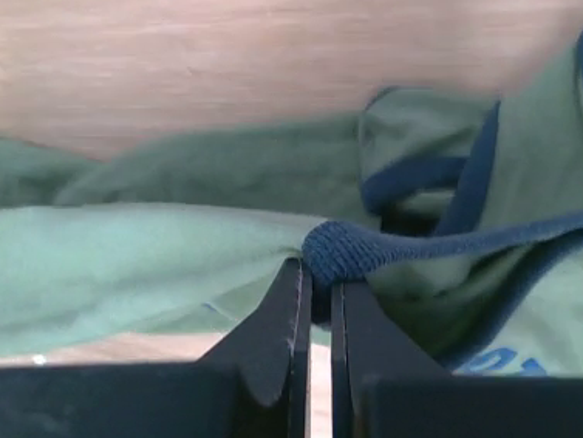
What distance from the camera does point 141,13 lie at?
1.340 ft

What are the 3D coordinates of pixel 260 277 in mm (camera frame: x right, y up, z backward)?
(-9, -18, -186)

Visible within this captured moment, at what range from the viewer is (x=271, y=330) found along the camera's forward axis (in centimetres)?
9.7

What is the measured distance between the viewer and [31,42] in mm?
459

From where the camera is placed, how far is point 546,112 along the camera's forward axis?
268 mm

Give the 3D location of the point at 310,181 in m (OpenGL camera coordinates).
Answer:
(0.011, 0.021, -0.346)

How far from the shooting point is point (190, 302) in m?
0.20

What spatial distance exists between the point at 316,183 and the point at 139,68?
160 millimetres

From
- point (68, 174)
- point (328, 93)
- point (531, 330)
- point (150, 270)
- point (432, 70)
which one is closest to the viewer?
point (150, 270)

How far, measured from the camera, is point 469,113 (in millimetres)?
287

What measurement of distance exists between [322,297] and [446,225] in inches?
7.47

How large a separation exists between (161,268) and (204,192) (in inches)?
7.28

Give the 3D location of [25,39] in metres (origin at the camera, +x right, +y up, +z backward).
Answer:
(-0.198, 0.134, -0.461)

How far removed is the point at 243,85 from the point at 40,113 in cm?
17.9

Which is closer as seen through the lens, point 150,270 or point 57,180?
point 150,270

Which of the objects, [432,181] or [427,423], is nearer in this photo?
[427,423]

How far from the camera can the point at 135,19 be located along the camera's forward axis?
41.1cm

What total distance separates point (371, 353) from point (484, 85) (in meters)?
0.26

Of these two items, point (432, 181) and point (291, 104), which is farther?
point (291, 104)

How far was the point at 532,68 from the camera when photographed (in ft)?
0.99

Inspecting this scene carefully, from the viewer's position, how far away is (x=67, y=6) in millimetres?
437

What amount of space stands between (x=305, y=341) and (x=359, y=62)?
0.27 m

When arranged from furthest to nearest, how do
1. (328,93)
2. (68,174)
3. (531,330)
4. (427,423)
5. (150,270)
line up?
(68,174), (328,93), (531,330), (150,270), (427,423)
